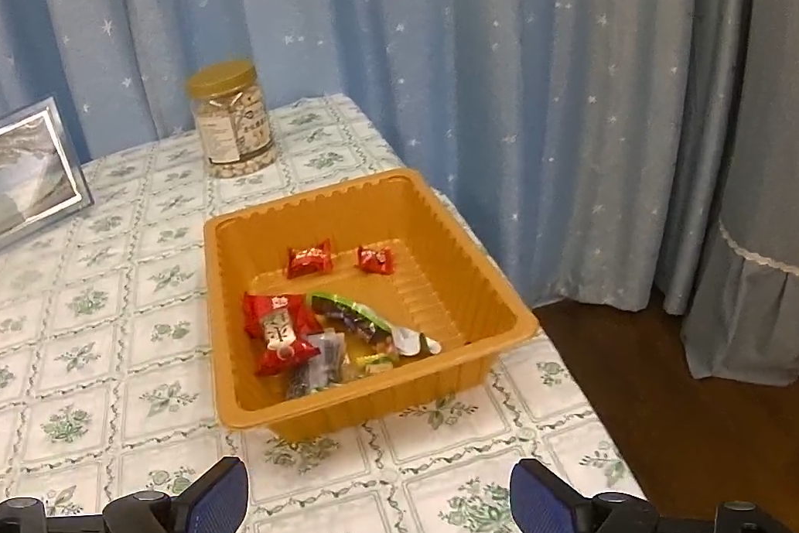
Operator: How much distance separates the camera from the gold lid?
Robot: Around 0.672 metres.
Operator: What does the orange tray measure across?
Robot: 0.215 metres or so.
Operator: How far away does the orange tray sit from the point where this was shot?
Robot: Depth: 0.496 metres.
